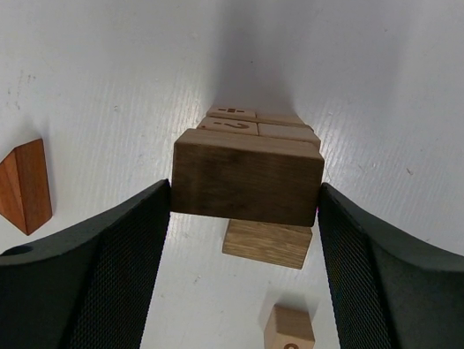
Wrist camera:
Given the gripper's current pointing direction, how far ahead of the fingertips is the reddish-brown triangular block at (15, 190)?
About 3 centimeters
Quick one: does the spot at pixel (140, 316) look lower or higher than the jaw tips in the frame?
Lower
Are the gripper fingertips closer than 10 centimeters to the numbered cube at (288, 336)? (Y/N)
N
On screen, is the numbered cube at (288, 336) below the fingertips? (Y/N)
Y
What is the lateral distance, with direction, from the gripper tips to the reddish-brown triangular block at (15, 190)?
15 centimeters left
